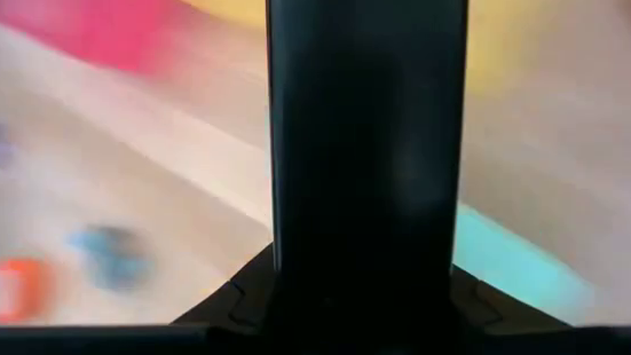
What's the 3D distance the surface at 228,160 to the surface at 344,150 (cm)? A rough figure will do. Spell it out.
twenty-three centimetres
What's the camera depth reading for the surface at 526,115 (cm)? A rough figure will do. Spell it out.
nineteen centimetres
i need the depth for the surface at 228,160
Give it in cm. A rough figure will do. Spell it out.
twenty-eight centimetres
distance from camera to the surface at 344,150 (cm)? A rough figure will do. Spell it out.
six centimetres
How much is the distance from the surface at 483,81 to the surface at 521,165 (cm)? A rough figure will do. Spell it out.
five centimetres
